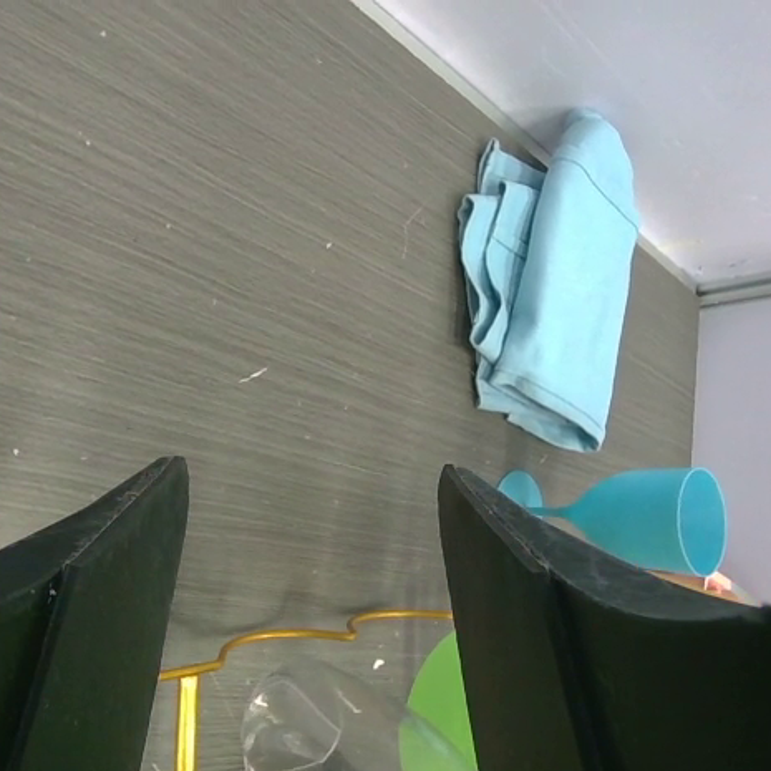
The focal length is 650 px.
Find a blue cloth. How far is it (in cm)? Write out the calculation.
Location: (546, 239)
Opposite edges: (548, 169), (548, 441)
Size in pixels = 441 - 169 = 272 px
True size ≈ 25.9 cm
Distance from the camera = focal length * true size / size in pixels = 650 * 25.9 / 272 = 61.9 cm
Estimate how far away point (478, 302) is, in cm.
57.2
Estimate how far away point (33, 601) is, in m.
0.07
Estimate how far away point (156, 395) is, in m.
0.40
